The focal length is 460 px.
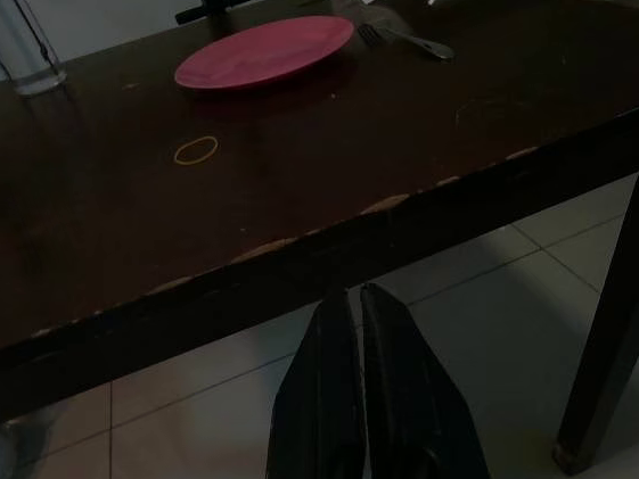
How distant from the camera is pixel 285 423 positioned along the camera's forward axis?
71 millimetres

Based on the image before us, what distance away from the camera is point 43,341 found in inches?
9.93

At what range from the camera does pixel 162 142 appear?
0.43m

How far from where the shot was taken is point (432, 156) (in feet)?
1.03

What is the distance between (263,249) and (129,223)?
11.6 cm

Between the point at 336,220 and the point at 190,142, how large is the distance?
0.667 feet

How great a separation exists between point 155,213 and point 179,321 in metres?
0.09

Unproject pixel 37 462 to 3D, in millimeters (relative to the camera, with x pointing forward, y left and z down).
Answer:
(987, 610, 482)

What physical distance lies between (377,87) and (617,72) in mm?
185

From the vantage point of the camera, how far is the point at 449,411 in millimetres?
72

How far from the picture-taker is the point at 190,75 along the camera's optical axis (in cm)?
54.2

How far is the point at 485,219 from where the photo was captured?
325mm

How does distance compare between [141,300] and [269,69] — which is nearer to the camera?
[141,300]

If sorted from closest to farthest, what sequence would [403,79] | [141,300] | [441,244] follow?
1. [141,300]
2. [441,244]
3. [403,79]

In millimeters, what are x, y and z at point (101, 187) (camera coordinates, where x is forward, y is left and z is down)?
(382, 181, -43)

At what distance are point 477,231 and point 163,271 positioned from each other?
0.698 ft

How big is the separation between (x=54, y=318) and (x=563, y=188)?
342 mm

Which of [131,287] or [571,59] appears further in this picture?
[571,59]

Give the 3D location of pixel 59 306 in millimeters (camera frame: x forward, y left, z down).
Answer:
(263, 149, 39)

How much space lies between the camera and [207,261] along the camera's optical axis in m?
0.27

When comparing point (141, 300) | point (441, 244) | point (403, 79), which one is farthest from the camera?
point (403, 79)

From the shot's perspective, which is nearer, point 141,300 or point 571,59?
point 141,300

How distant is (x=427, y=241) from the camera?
0.32 meters
